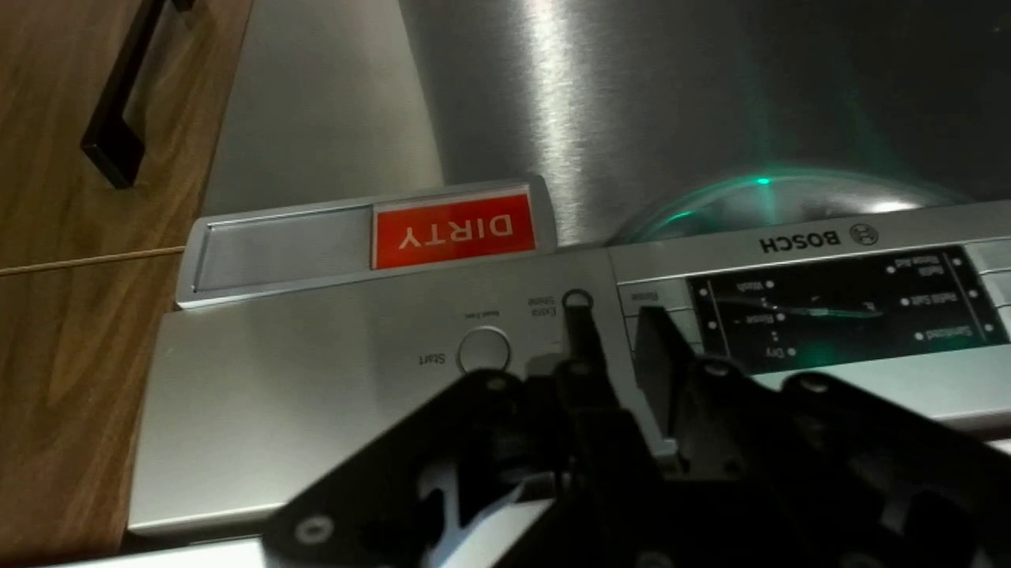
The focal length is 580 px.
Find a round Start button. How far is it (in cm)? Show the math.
Position in the image: (483, 349)
Endpoints: (456, 352), (510, 346)
Span in pixels = √((510 - 456)² + (352 - 346)²) = 54 px
True span ≈ 2.2 cm
Distance from the camera = focal length × true span / span in pixels = 580 × 2.2 / 54 = 23.6 cm
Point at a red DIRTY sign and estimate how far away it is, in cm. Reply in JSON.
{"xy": [454, 232], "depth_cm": 27.7}
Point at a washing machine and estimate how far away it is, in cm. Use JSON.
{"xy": [506, 95], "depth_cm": 33.7}
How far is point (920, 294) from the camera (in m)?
0.240
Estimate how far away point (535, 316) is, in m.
0.243
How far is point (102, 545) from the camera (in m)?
0.231
